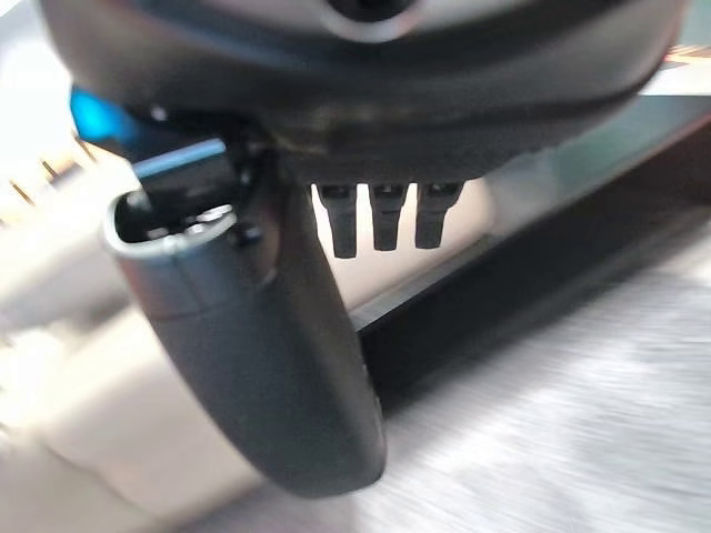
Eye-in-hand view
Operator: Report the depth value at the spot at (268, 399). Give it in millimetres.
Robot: 70
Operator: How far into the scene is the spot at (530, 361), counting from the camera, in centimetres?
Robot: 51.0
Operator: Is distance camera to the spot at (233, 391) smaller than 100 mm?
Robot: yes
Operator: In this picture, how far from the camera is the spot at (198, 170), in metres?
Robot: 0.052
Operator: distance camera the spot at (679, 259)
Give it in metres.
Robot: 0.498
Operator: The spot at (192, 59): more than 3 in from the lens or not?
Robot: no
